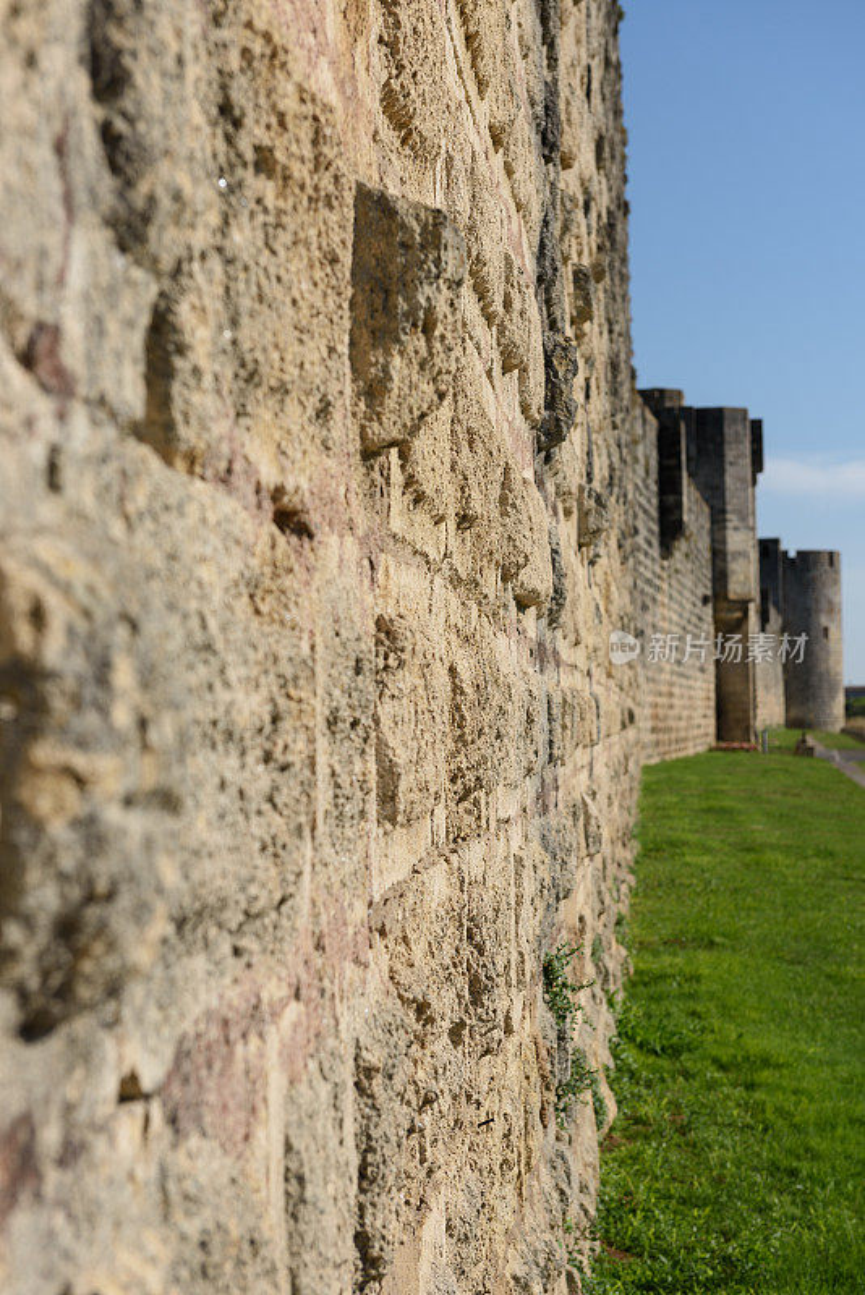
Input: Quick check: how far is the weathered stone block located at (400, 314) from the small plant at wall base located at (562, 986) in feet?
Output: 5.3
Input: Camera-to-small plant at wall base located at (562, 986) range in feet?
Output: 13.7
